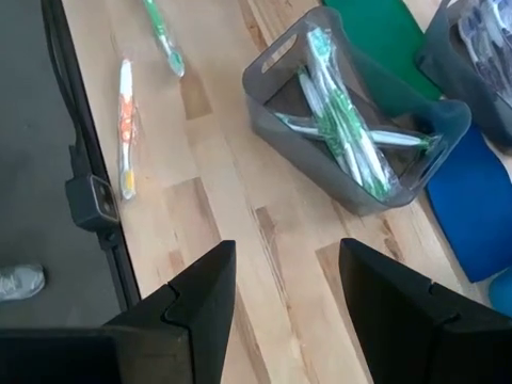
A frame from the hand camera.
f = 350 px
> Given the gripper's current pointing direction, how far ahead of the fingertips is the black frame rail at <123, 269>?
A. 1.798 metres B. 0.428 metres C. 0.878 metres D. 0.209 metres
D.
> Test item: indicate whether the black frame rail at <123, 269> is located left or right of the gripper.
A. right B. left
B.
